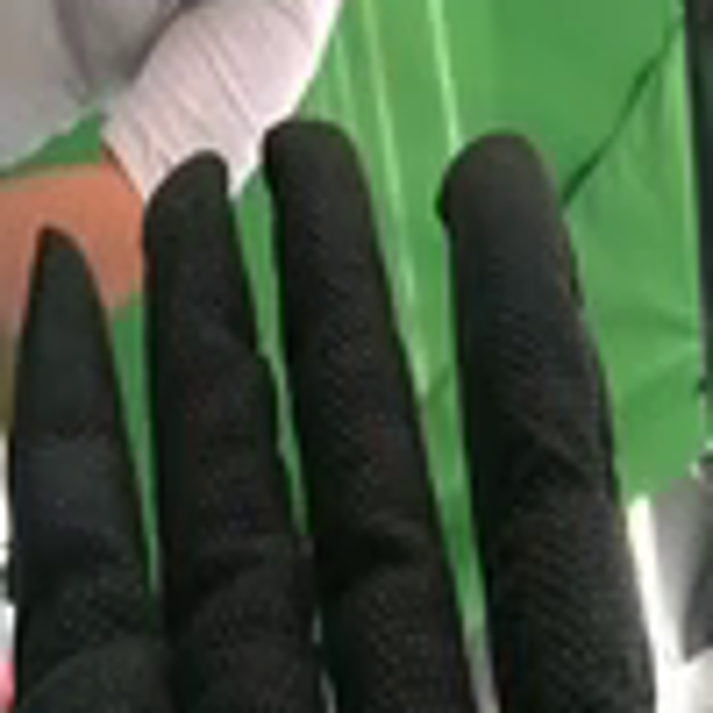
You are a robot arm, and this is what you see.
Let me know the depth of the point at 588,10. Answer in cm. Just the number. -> 141.7
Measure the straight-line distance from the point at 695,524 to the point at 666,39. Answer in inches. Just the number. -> 75.3
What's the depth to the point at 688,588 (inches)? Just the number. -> 123.0
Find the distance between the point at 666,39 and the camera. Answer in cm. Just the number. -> 145.9
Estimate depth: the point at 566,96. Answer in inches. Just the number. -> 56.4
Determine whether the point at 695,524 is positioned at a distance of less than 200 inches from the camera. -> yes
